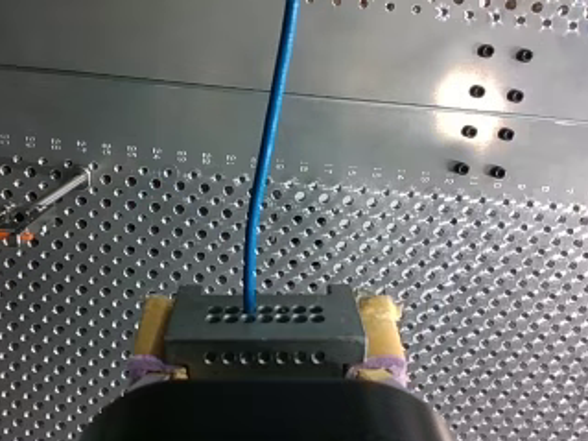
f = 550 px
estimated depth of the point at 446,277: 49.1 centimetres.
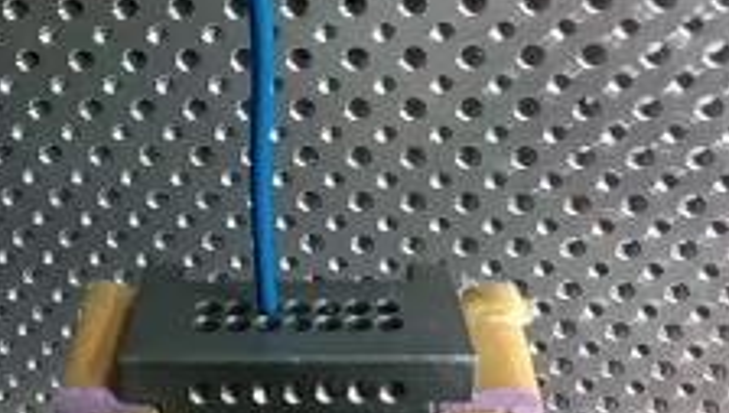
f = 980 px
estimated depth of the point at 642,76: 34.3 centimetres.
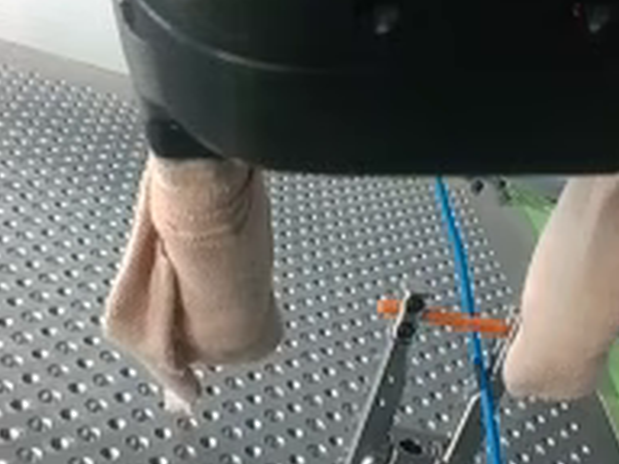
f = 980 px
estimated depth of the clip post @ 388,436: 24.3 centimetres.
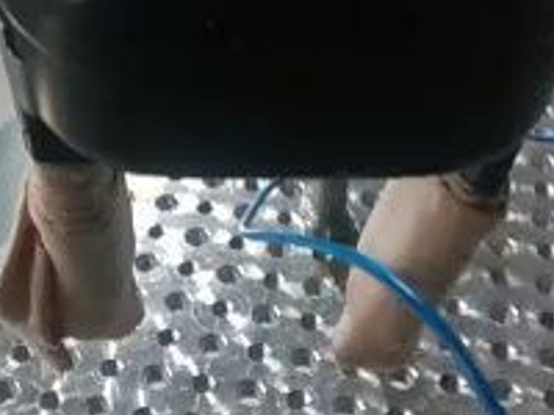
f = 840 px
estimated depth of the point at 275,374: 24.7 centimetres.
